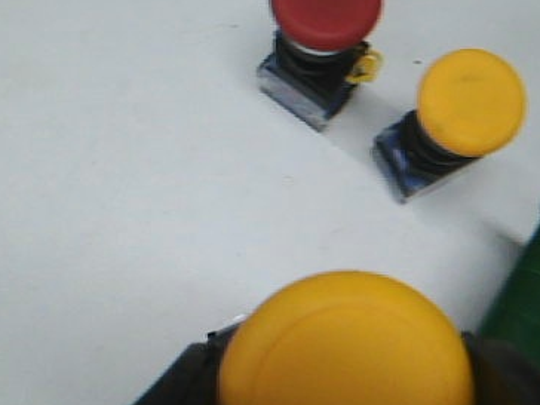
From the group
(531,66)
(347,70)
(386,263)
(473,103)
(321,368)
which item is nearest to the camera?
(321,368)

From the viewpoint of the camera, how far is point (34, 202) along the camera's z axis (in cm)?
30.1

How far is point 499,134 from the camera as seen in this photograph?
240 mm

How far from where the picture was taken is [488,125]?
24.0 cm

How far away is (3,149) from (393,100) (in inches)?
6.41

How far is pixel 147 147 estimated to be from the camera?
30.9 cm

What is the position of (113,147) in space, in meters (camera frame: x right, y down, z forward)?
(-0.064, -0.022, 0.308)

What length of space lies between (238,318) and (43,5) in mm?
155

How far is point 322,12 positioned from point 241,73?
82 mm

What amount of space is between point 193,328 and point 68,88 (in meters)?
0.11

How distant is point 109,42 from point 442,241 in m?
0.17

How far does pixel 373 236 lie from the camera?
0.30 m

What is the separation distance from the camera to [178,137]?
0.31 metres

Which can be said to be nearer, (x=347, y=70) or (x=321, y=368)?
(x=321, y=368)

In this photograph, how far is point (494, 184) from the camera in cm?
31.3

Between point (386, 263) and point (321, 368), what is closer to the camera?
point (321, 368)

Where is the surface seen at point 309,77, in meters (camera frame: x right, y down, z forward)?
(0.015, -0.047, 0.277)

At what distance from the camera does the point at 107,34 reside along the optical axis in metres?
0.32

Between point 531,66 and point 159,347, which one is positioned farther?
point 531,66

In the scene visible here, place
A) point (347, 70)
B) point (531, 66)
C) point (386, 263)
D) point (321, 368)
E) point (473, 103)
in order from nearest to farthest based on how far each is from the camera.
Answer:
1. point (321, 368)
2. point (473, 103)
3. point (347, 70)
4. point (386, 263)
5. point (531, 66)

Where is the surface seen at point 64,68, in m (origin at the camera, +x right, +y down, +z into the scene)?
(-0.084, -0.055, 0.315)

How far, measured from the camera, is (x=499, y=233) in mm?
308

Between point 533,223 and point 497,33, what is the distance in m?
0.09
